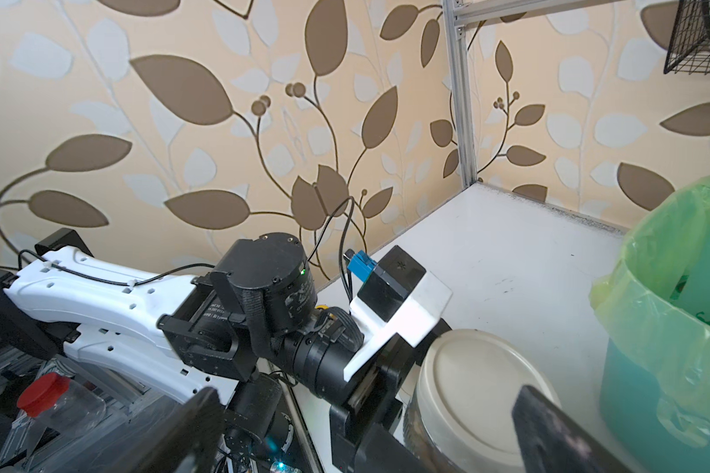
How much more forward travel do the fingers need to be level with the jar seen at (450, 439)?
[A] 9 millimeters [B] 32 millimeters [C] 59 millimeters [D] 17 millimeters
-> [B] 32 millimeters
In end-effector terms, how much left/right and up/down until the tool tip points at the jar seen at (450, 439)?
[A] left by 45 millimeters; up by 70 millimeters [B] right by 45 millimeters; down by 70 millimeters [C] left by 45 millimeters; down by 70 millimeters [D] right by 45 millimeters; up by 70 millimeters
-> [B] right by 45 millimeters; down by 70 millimeters
